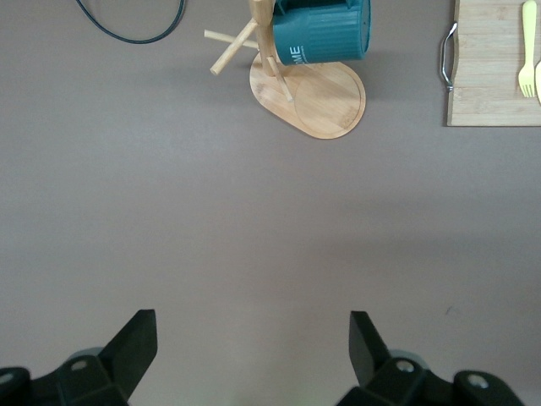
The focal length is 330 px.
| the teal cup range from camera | 353 millimeters |
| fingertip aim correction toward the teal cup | right 57 millimeters / up 234 millimeters |
